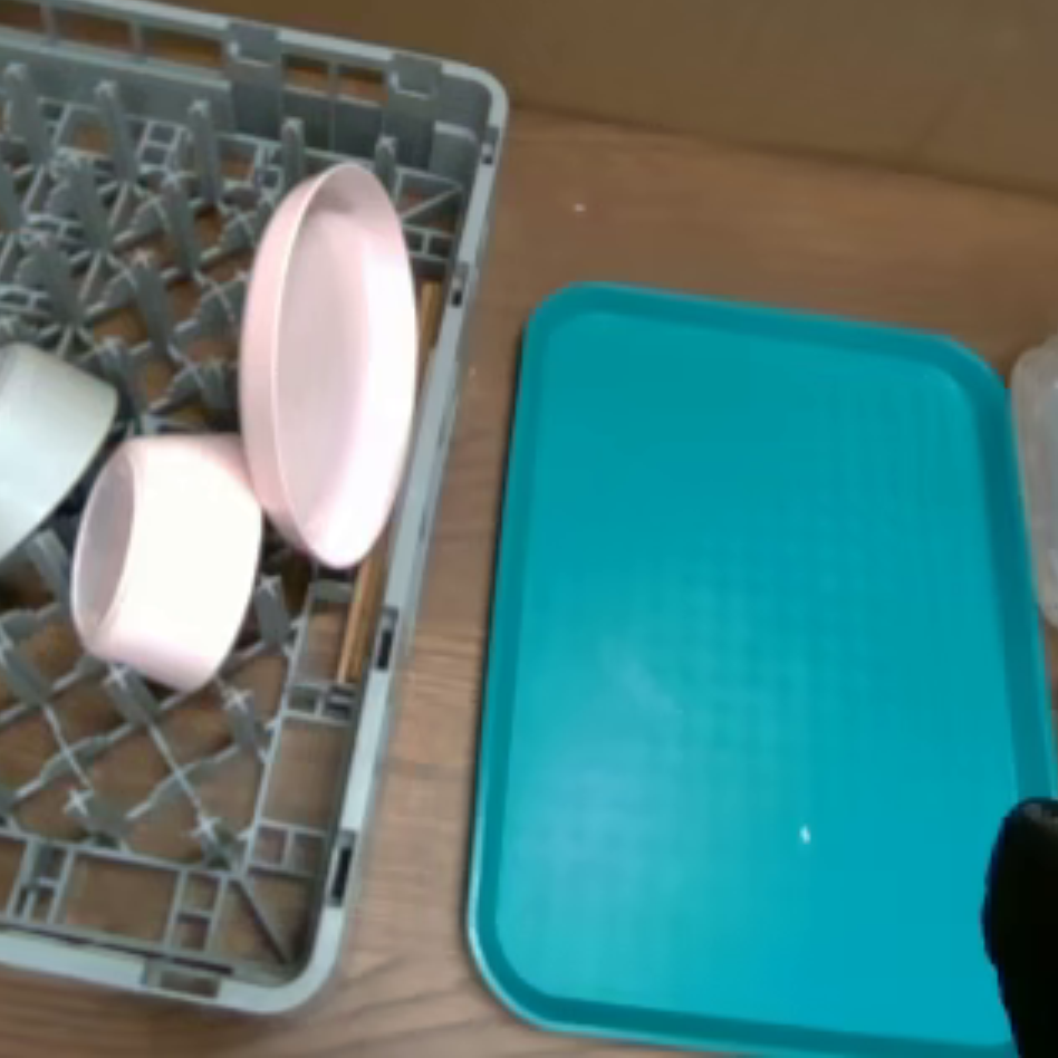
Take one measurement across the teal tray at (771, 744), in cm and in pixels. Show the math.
True span ≈ 30.4 cm
Edge pixels: (489, 649), (1045, 707)
Span in pixels = √((1045 − 489)² + (707 − 649)²) = 559 px
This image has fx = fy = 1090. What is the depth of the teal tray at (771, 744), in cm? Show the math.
Distance from the camera = focal length × true span ÷ span in pixels = 1090 × 30.4 ÷ 559 = 59.3 cm
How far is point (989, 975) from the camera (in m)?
0.53
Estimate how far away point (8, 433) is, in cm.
46.3
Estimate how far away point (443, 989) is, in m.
0.50
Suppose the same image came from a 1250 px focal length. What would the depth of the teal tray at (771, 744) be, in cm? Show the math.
Distance from the camera = focal length × true span ÷ span in pixels = 1250 × 30.4 ÷ 559 = 68.0 cm
